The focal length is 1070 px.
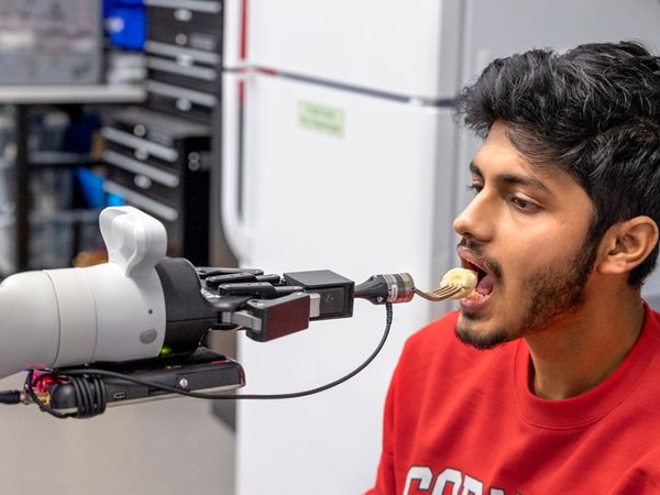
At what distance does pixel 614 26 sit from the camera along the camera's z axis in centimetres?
202

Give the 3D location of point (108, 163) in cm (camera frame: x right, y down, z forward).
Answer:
(-91, -35, 439)

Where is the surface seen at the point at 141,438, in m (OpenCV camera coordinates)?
(-0.59, 0.60, 3.35)

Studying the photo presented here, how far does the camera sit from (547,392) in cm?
129

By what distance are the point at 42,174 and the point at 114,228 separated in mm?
3864

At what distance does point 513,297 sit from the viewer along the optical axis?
3.96ft

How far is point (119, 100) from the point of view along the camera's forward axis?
451 cm

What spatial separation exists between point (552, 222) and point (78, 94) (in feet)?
11.7

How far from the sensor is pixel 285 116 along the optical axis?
2.32m

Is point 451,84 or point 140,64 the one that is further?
point 140,64

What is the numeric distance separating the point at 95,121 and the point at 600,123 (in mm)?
3830

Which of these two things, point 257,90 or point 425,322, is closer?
point 425,322

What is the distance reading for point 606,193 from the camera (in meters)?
1.17

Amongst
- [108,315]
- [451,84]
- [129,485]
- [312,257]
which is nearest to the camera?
[108,315]

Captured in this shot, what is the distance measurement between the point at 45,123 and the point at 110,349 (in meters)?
3.89

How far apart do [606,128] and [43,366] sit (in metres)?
0.66

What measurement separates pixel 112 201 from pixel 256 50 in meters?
2.16

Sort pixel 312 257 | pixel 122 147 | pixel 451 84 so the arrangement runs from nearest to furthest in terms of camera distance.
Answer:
pixel 451 84, pixel 312 257, pixel 122 147

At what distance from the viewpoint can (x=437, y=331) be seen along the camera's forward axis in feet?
4.79

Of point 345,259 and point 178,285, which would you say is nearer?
point 178,285

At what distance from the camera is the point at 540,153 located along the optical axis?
3.88ft

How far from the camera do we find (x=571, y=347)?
49.4 inches

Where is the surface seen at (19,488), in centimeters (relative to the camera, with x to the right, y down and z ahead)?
(-86, 66, 294)
